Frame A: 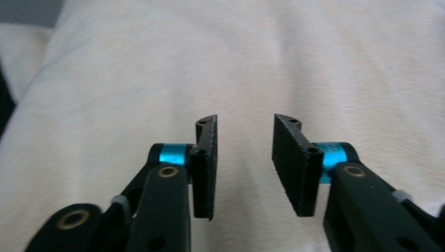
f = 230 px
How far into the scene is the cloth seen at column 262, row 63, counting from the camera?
approximately 7.0 in
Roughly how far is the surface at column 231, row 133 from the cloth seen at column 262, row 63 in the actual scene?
approximately 2.6 in
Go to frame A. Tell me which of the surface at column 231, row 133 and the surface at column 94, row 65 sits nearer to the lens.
the surface at column 231, row 133
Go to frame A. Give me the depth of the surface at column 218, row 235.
approximately 4.6 in
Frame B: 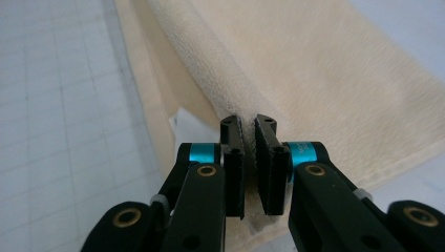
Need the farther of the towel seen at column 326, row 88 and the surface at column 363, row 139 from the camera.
the towel seen at column 326, row 88
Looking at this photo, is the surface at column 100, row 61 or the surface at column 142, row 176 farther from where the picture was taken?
the surface at column 100, row 61
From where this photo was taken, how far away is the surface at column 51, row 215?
approximately 5.0 in
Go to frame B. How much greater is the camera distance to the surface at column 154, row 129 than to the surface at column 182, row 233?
approximately 4.3 in
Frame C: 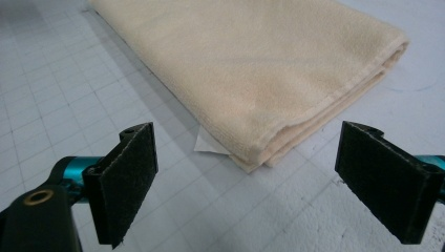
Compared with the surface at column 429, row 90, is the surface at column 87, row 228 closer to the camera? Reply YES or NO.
YES
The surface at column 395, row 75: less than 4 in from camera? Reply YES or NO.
NO
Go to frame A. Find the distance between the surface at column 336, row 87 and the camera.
approximately 6.4 in
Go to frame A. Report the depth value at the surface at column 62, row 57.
approximately 8.0 in
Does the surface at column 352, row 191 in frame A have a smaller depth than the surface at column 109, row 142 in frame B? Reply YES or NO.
YES
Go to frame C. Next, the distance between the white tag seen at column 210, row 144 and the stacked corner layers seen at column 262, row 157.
approximately 1.6 in
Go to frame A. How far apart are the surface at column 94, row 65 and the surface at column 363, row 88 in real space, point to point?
approximately 8.4 in
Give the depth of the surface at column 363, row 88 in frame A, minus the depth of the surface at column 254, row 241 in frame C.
1.3 in
